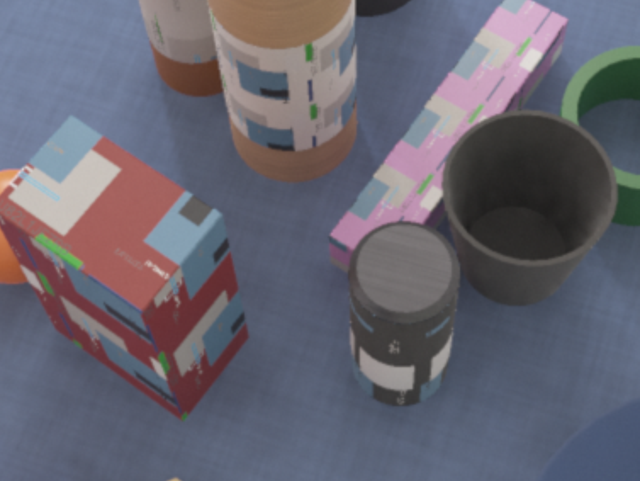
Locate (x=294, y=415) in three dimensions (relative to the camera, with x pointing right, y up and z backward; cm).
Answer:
(-1.4, -9.6, -79.6)

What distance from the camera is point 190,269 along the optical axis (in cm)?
67.1

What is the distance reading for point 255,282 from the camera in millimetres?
829

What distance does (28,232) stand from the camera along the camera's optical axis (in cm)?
66.6

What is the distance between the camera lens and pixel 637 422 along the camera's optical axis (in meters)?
0.768

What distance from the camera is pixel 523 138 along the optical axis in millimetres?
785

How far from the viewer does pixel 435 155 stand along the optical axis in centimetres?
81.6

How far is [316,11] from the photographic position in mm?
697

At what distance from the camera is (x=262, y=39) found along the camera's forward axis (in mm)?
712

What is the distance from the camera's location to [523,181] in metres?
0.817
